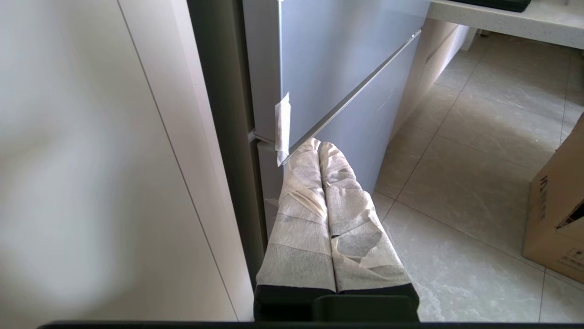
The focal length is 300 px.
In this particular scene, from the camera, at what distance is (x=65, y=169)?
25.2cm

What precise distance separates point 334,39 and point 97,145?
31.2 cm

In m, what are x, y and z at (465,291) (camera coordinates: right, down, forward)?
(0.635, 0.455, 1.075)

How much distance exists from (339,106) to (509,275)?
1094 mm

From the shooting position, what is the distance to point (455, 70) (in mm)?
2143

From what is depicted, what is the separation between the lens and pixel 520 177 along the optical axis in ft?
4.799

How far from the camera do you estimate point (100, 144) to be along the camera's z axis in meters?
0.268

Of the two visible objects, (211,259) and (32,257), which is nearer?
(32,257)

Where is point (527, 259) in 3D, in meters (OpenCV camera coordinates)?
(0.932, 0.367, 1.164)

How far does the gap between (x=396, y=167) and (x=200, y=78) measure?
132.2cm

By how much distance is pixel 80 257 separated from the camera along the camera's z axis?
301mm

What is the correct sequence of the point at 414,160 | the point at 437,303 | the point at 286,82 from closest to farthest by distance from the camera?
the point at 286,82 → the point at 437,303 → the point at 414,160

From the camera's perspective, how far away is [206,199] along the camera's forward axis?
43.9cm

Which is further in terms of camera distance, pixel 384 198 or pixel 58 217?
pixel 384 198

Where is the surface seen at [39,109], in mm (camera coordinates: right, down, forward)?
(-185, -42, 219)

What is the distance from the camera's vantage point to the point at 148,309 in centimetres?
43.0

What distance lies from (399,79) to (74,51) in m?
0.726

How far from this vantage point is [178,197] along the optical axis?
1.267 ft

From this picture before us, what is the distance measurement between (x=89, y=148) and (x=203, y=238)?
0.252 meters

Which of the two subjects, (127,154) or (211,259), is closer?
(127,154)

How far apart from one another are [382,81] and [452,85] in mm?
1656

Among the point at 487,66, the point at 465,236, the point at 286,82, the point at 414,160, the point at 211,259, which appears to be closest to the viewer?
the point at 286,82

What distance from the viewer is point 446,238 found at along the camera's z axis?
122.4cm
